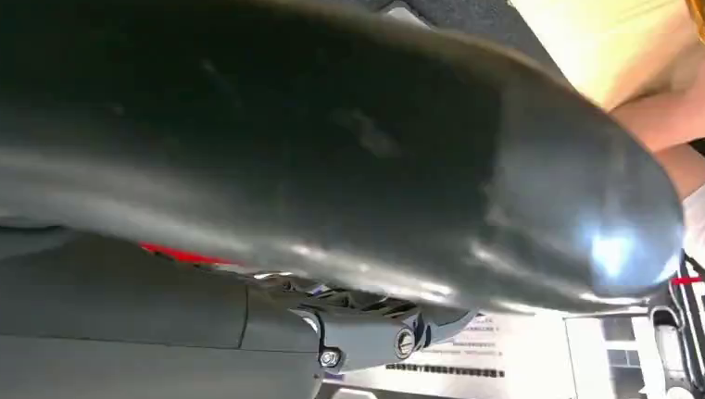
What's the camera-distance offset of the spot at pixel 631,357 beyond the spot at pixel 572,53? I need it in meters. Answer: 4.58 meters.
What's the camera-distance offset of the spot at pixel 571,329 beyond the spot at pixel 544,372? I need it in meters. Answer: 0.77 meters.
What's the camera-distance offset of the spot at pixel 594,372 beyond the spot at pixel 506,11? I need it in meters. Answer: 3.84 meters.
